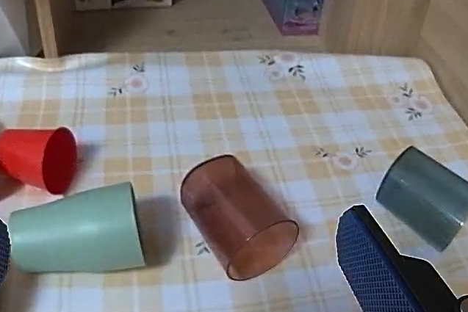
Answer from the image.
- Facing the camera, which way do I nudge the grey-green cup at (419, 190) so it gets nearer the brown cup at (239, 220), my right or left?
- right
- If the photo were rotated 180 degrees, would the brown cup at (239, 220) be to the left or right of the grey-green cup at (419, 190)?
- right
